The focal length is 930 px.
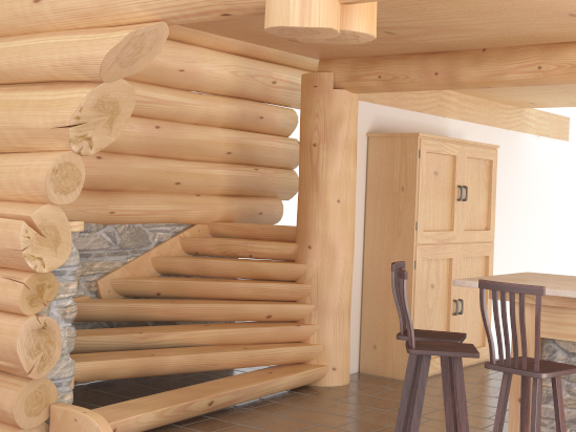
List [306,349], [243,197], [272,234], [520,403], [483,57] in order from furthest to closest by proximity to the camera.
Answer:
[243,197] > [272,234] > [306,349] > [483,57] > [520,403]

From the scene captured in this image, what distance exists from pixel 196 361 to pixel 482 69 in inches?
132

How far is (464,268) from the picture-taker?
32.7ft

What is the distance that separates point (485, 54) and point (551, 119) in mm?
5883

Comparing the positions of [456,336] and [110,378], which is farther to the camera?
[110,378]

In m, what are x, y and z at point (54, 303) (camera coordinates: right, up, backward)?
(-1.61, -0.60, -6.39)

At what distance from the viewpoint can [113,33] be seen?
5.60m

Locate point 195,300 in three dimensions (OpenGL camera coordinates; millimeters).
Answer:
(-846, -772, -8525)

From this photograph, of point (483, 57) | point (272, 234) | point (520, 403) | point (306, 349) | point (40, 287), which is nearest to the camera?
point (520, 403)

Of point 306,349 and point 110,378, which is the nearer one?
point 110,378

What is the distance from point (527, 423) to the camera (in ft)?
17.7

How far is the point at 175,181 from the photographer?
886 cm

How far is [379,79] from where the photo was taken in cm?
834

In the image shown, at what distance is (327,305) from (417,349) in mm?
3115

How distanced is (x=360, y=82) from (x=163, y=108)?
186cm

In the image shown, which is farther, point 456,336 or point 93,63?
point 456,336

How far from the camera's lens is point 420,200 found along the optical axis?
906 cm

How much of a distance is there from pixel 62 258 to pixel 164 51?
302cm

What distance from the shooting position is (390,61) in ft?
27.1

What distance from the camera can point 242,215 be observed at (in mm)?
9700

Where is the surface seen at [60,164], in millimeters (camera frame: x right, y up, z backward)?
(-1490, 340, -6048)

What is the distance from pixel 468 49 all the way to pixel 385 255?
2326 mm

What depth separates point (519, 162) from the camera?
12.4m
